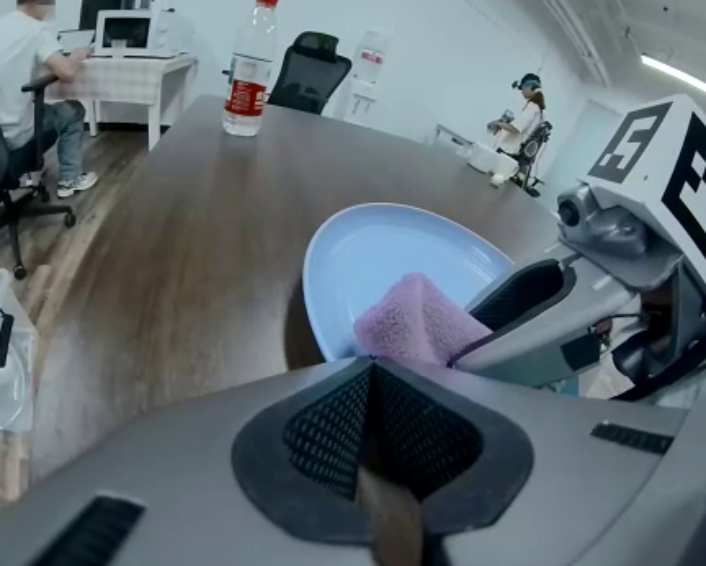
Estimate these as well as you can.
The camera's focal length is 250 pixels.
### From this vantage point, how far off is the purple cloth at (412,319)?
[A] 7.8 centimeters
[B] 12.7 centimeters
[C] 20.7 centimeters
[B]

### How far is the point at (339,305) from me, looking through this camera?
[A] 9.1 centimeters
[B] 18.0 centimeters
[B]

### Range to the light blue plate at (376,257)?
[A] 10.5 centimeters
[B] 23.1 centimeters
[B]

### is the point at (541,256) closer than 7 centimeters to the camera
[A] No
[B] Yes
[A]

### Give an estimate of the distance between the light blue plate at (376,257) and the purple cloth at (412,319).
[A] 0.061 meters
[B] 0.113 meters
[B]

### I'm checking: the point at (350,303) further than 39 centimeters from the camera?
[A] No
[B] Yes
[A]

